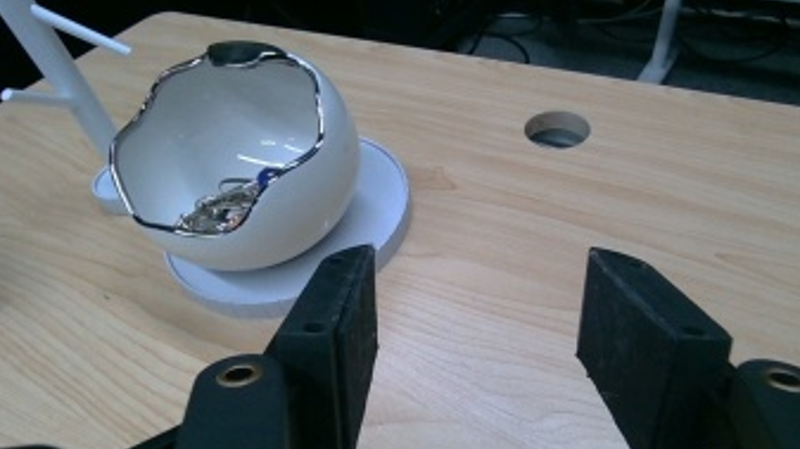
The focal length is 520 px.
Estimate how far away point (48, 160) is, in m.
0.449
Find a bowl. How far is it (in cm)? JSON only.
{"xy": [233, 150], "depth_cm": 33.9}
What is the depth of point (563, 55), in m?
1.683
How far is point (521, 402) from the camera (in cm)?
25.8
